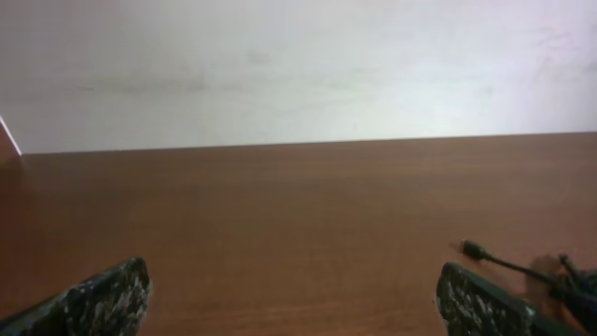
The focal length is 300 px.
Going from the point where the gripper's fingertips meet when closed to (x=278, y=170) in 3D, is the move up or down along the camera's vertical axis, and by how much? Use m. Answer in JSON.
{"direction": "up", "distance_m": 0.031}

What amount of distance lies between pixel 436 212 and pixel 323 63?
32.8 centimetres

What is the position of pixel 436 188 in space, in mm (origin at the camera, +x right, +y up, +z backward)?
(214, -30, -472)

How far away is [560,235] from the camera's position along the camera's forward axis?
36.9cm

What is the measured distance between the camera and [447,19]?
0.53 m

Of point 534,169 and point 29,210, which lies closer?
point 29,210

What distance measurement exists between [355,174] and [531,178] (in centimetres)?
28.2

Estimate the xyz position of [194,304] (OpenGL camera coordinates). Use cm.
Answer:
(-10.4, -13.5, -29.8)

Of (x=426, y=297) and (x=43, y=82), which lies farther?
(x=43, y=82)

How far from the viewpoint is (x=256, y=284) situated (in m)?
0.32

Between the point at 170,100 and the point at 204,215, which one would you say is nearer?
the point at 204,215

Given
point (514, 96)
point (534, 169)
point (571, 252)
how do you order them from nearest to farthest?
point (571, 252), point (534, 169), point (514, 96)

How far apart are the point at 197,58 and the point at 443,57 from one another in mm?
457

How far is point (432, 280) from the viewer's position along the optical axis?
317 millimetres

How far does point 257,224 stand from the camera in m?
0.41

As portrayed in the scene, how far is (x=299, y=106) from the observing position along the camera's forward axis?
601 millimetres

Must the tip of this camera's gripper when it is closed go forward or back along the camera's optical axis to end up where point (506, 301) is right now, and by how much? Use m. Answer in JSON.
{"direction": "back", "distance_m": 0.026}

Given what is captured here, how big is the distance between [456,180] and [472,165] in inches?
2.74

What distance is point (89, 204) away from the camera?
456 mm

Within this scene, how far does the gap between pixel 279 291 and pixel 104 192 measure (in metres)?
0.35

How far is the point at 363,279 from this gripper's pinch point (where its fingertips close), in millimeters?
250

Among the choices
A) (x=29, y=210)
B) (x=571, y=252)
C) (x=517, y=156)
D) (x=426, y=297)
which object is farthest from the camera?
(x=517, y=156)

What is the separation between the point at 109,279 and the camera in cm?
7.5

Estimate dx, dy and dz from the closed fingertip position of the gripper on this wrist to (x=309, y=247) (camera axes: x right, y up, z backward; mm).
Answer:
(13, -62, -270)

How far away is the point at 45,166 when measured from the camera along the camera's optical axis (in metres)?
0.57

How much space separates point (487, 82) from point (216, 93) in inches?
20.78

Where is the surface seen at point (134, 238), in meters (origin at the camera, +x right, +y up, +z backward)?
(-0.212, -0.090, -0.388)
